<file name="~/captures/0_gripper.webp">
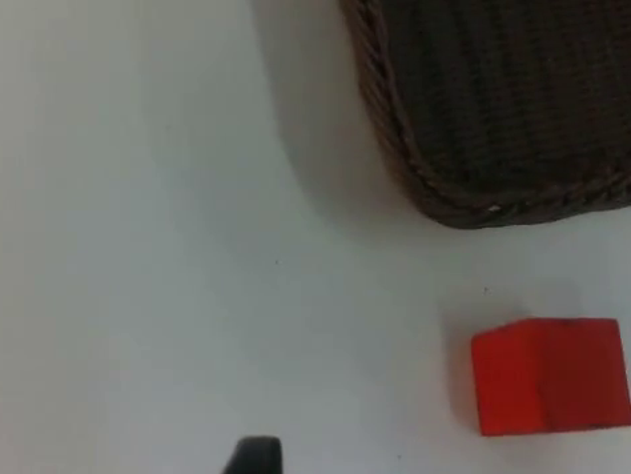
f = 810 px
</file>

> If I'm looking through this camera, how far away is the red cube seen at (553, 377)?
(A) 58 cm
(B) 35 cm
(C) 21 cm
(B)
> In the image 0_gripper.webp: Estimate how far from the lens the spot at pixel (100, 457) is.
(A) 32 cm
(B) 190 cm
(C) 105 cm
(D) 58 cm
(A)
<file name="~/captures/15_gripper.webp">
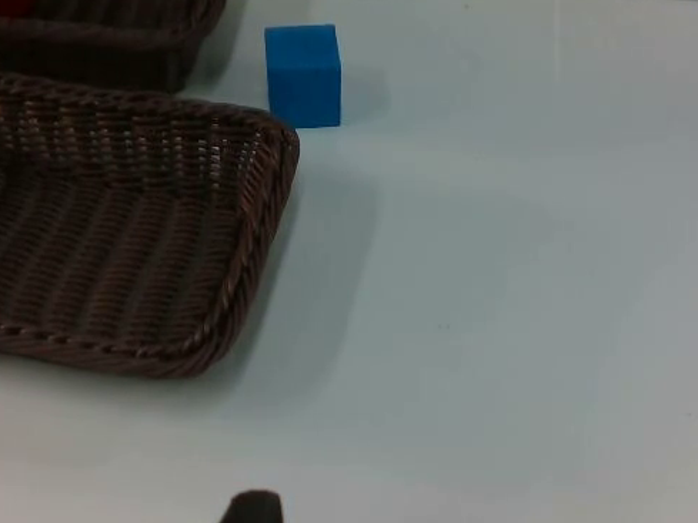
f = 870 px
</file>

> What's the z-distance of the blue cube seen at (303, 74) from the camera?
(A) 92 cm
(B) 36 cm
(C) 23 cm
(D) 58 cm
(D)
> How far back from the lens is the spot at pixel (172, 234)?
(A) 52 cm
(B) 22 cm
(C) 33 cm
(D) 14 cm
(A)
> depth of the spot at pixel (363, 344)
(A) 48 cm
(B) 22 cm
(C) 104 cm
(A)
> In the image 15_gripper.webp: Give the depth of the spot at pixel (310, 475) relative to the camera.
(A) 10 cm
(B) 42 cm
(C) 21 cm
(B)
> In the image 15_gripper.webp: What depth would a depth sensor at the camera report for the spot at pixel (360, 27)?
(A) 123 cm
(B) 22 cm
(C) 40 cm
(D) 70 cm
(D)
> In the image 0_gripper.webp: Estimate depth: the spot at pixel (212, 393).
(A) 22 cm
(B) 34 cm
(B)
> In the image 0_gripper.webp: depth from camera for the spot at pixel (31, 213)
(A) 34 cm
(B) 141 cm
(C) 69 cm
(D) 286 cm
(A)
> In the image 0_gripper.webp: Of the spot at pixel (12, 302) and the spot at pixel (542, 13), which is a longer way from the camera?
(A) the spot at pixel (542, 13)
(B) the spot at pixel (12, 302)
(A)
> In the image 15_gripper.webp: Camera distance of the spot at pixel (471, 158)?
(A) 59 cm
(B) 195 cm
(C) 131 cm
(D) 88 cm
(A)
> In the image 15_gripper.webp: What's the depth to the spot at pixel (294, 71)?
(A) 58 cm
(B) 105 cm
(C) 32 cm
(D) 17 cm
(A)
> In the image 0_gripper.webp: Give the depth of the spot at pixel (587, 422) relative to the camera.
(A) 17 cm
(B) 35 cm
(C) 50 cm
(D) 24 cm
(B)
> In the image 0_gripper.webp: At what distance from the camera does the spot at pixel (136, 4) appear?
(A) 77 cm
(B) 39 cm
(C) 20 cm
(B)
